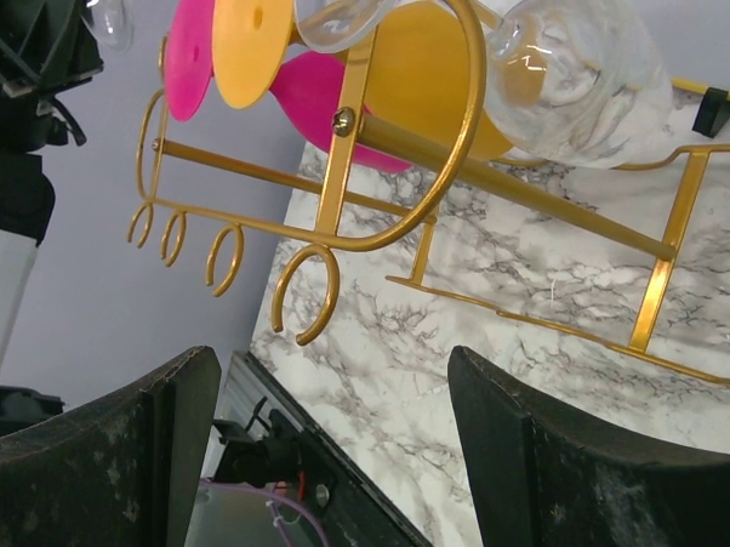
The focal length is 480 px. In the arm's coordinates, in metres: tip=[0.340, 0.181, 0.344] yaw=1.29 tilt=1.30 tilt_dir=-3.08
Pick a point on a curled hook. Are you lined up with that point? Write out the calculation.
Curled hook: at (323, 251)
Going straight down, the gripper lands at: (688, 392)
Error right in the picture ≈ 0.001 m
Error up in the picture ≈ 0.034 m
Picture right, in the arm's axes = (cos(yaw), sin(yaw)) = (cos(1.29), sin(1.29)) = (0.277, 0.961)
Picture up, in the arm's axes = (-sin(yaw), cos(yaw)) = (-0.961, 0.277)
Move = error right × picture right + error up × picture up = 0.001 × (0.277, 0.961) + 0.034 × (-0.961, 0.277) = (-0.032, 0.010) m
New position = tip + move = (0.340, 0.181) + (-0.032, 0.010) = (0.308, 0.191) m
Length of the move = √((-0.032)² + 0.010²) = 0.034 m
Lined up (within 0.02 m)? 0.034 ≥ 0.02, so no
